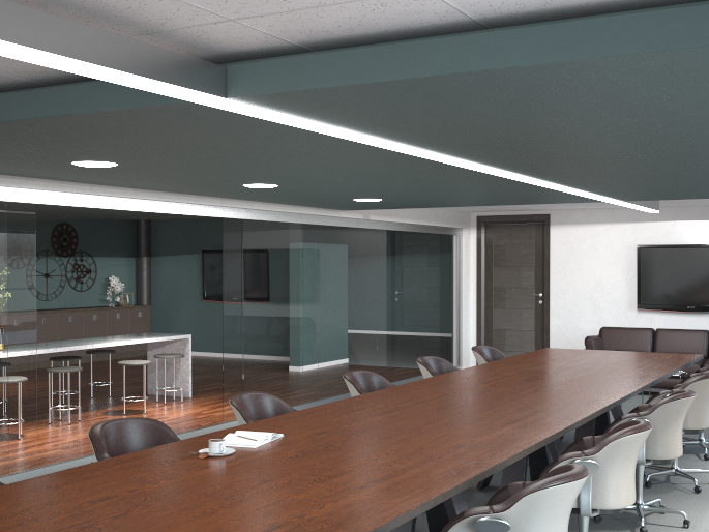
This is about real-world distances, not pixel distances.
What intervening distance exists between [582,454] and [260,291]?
4948 mm

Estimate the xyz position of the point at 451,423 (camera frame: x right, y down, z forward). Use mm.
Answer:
(464, 752, 4345)

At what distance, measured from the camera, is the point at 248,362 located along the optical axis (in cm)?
831

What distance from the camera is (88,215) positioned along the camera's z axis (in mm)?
10589

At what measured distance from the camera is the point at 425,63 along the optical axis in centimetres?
279

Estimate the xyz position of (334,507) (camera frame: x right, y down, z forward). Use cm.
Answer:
(-6, 75, 284)

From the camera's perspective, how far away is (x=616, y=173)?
5662 millimetres

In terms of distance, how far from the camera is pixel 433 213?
11.5m

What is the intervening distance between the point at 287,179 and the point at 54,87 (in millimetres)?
2649

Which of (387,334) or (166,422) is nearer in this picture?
(166,422)

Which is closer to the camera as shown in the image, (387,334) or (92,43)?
(92,43)

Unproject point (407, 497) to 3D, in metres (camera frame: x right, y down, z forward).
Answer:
(0.17, 0.75, 2.96)

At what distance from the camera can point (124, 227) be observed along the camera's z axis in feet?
49.8

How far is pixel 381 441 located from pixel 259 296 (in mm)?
4664

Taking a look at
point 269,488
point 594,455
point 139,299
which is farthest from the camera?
point 139,299

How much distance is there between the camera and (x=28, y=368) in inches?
244

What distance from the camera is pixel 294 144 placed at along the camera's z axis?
171 inches

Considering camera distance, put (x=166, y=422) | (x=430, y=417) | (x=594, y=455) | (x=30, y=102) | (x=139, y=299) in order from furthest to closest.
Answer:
(x=139, y=299) → (x=166, y=422) → (x=430, y=417) → (x=594, y=455) → (x=30, y=102)

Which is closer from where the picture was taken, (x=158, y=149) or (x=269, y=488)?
(x=269, y=488)

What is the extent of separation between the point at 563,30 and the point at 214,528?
5.66 ft

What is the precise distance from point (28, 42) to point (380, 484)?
5.83ft

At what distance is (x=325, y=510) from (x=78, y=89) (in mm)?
1849

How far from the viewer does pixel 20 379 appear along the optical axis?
6.12 m
